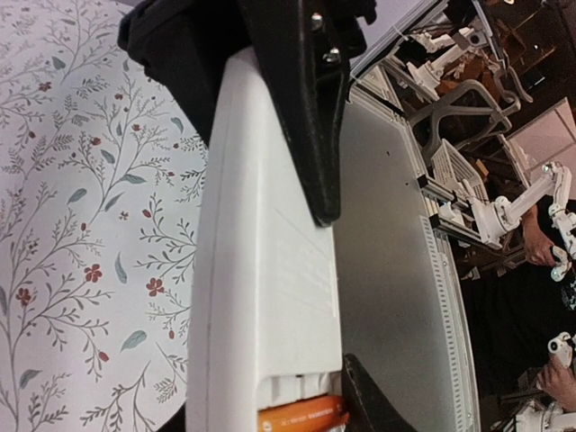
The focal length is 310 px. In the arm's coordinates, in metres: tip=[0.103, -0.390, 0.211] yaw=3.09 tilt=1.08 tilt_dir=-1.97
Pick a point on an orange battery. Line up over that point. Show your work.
Orange battery: pixel (319, 414)
Spot straight below the gripper: (162, 367)
Gap right in the image ≈ -0.009 m (as if seen from straight overhead; perspective puts the point's pixel right of the landing spot)
Gap up in the image ≈ -0.012 m
Image right, in the arm's axes = (cos(yaw), sin(yaw)) = (cos(3.09), sin(3.09)) = (-0.999, 0.052)
Image up, in the arm's axes = (-sin(yaw), cos(yaw)) = (-0.052, -0.999)
Move = gap right × image right + gap up × image up = -0.009 × (-0.999, 0.052) + (-0.012) × (-0.052, -0.999) = (0.010, 0.012) m
New position = tip + move = (0.103, -0.390) + (0.010, 0.012) = (0.113, -0.378) m
Distance to move = √(0.010² + 0.012²) = 0.016 m
Already lined up (within 0.02 m)? 0.016 < 0.02, so yes
